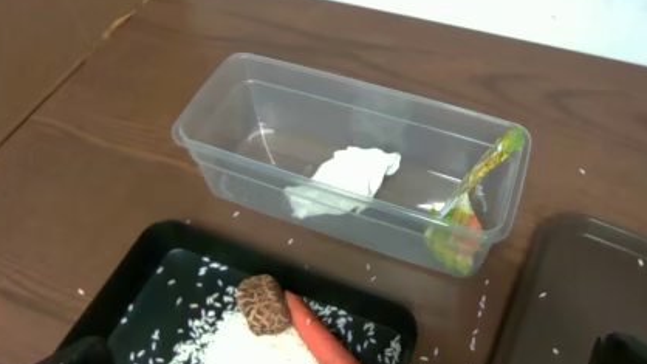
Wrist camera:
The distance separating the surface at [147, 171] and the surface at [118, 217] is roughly 6 cm.
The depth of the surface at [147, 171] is 58 cm.
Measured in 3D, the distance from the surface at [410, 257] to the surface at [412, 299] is 4 cm.
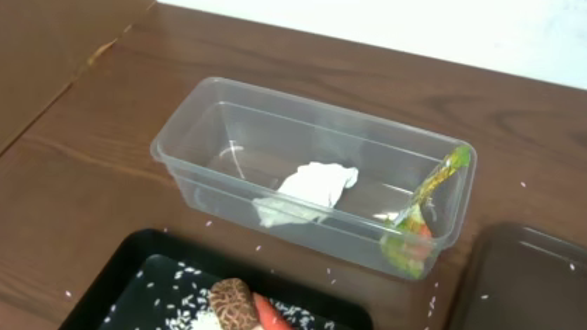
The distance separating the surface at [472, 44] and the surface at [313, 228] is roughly 40 cm.
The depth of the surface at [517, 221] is 51 cm.
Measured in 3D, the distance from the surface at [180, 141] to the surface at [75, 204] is 16 cm.
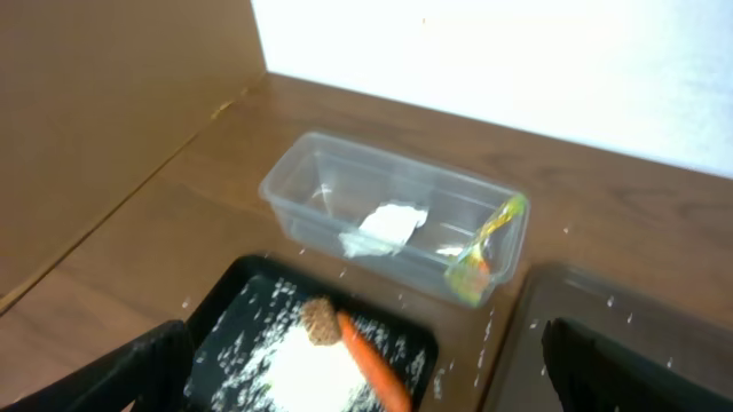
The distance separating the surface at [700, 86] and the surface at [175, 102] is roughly 81 cm.
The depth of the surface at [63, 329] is 46 cm.
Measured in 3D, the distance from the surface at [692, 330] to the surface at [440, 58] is 52 cm.
